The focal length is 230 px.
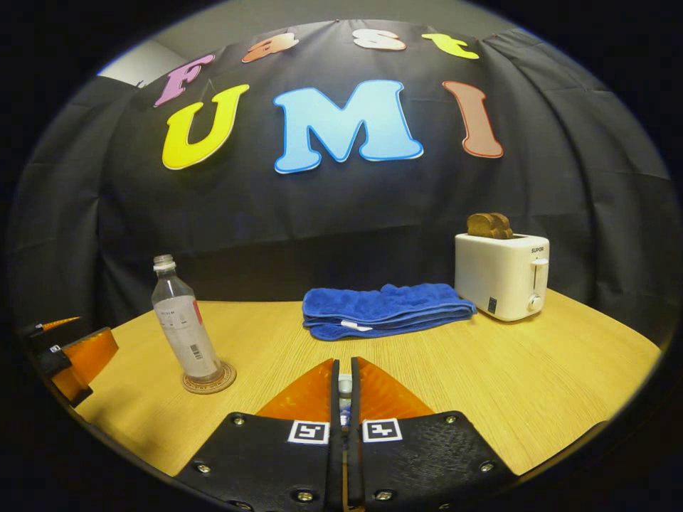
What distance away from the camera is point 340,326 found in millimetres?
403

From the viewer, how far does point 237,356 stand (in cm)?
32.3

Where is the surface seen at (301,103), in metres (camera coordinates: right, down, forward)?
(-0.117, -0.506, 0.518)

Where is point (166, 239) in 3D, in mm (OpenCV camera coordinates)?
(-570, -67, 581)

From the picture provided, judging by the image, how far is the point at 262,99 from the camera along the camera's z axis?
52.0cm

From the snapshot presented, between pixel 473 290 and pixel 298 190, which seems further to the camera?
pixel 298 190

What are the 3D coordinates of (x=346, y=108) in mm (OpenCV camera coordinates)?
(12, -468, 513)

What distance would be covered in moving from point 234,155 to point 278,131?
0.489 feet

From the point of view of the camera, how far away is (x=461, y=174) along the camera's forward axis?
534mm

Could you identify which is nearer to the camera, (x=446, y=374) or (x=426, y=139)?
(x=446, y=374)

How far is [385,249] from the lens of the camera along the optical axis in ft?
1.89

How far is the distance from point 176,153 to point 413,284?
85.3 centimetres

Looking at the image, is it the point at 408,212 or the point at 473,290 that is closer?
the point at 473,290

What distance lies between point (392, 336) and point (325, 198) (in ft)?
1.30

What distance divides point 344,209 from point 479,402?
0.52 metres

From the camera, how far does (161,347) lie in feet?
1.05

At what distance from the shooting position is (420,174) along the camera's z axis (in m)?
0.54

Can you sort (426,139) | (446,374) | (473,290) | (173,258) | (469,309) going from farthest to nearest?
(173,258)
(426,139)
(473,290)
(469,309)
(446,374)

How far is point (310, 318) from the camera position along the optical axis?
1.441ft

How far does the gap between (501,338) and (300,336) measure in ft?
1.18

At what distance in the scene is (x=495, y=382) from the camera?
189 millimetres

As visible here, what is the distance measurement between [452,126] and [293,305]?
2.431 ft

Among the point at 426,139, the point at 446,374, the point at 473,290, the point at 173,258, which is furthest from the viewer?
the point at 173,258
